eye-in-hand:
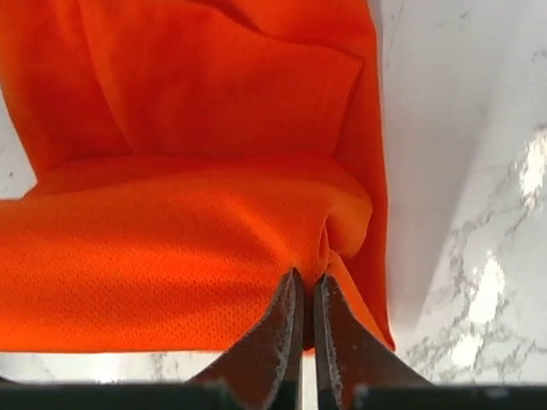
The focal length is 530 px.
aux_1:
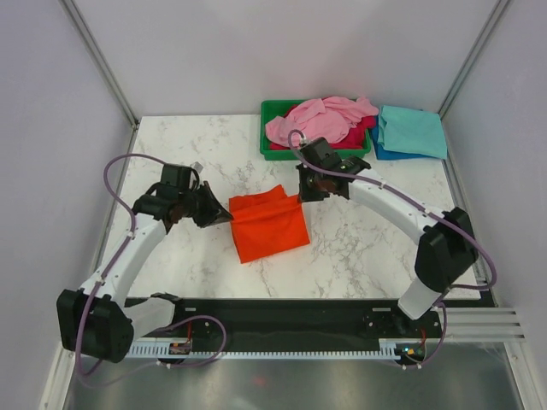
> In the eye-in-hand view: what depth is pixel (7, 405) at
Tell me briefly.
Pixel (7, 405) sits about 1.4 inches away.
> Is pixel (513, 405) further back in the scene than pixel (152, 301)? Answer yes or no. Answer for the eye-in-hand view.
no
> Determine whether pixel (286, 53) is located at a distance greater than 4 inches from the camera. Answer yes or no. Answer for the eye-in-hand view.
yes
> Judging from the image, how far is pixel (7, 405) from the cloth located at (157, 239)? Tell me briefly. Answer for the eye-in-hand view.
Around 5.1 inches.
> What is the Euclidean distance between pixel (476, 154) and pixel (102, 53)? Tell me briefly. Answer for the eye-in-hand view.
7.4 inches
